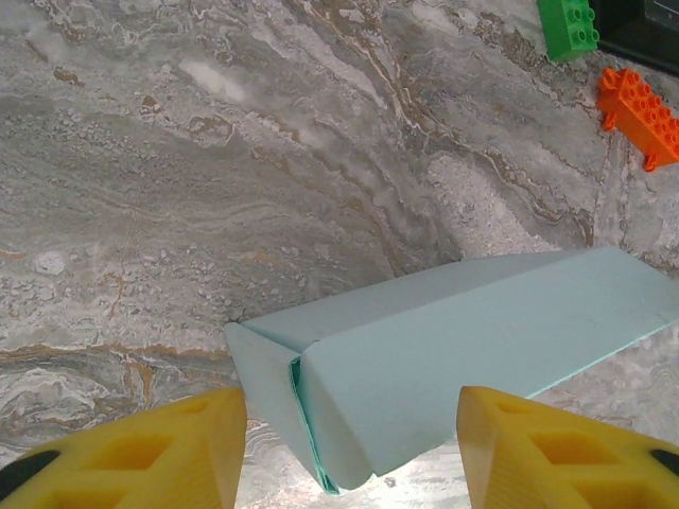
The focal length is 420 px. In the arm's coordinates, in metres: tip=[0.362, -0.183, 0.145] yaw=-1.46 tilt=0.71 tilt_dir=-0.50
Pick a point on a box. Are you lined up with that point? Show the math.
Box: at (467, 355)
Spot straight below the gripper: (319, 395)
Error right in the picture: about 0.044 m
Error up in the picture: about 0.009 m
Picture right, in the arm's axes = (cos(yaw), sin(yaw)) = (cos(-1.46), sin(-1.46)) = (0.111, -0.994)
Picture up, in the arm's axes = (-sin(yaw), cos(yaw)) = (0.994, 0.111)
Move = error right * picture right + error up * picture up = 0.044 * (0.111, -0.994) + 0.009 * (0.994, 0.111) = (0.014, -0.043) m
New position = tip + move = (0.362, -0.183) + (0.014, -0.043) = (0.376, -0.226) m
Distance to move = sqrt(0.014^2 + (-0.043)^2) = 0.045 m
Lined up (within 0.02 m)? 0.045 >= 0.02, so no
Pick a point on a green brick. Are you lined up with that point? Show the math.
Green brick: at (568, 27)
Spot straight below the gripper: (319, 395)
Error right in the picture: about 0.230 m
Error up in the picture: about 0.228 m
Picture right, in the arm's axes = (cos(yaw), sin(yaw)) = (cos(-1.46), sin(-1.46)) = (0.111, -0.994)
Picture up, in the arm's axes = (-sin(yaw), cos(yaw)) = (0.994, 0.111)
Move = error right * picture right + error up * picture up = 0.230 * (0.111, -0.994) + 0.228 * (0.994, 0.111) = (0.252, -0.203) m
New position = tip + move = (0.362, -0.183) + (0.252, -0.203) = (0.614, -0.386) m
Distance to move = sqrt(0.252^2 + (-0.203)^2) = 0.324 m
Lined up (within 0.02 m)? 0.324 >= 0.02, so no
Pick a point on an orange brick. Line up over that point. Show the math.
Orange brick: at (642, 111)
Spot straight below the gripper: (319, 395)
Error right in the picture: about 0.322 m
Error up in the picture: about 0.182 m
Picture right, in the arm's axes = (cos(yaw), sin(yaw)) = (cos(-1.46), sin(-1.46)) = (0.111, -0.994)
Picture up, in the arm's axes = (-sin(yaw), cos(yaw)) = (0.994, 0.111)
Move = error right * picture right + error up * picture up = 0.322 * (0.111, -0.994) + 0.182 * (0.994, 0.111) = (0.217, -0.300) m
New position = tip + move = (0.362, -0.183) + (0.217, -0.300) = (0.579, -0.483) m
Distance to move = sqrt(0.217^2 + (-0.300)^2) = 0.370 m
Lined up to begin with (within 0.02 m)? 0.370 >= 0.02, so no
